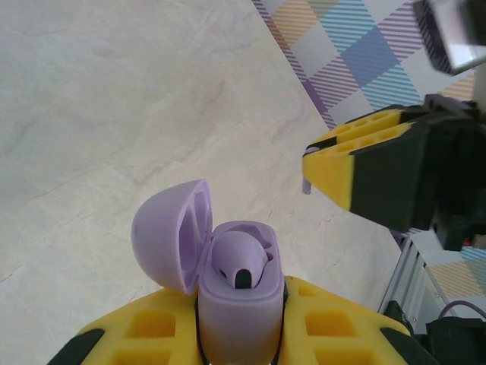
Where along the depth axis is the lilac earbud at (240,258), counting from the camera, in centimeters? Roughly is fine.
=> Approx. 7 cm
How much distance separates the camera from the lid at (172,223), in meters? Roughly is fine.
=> Approx. 0.07 m
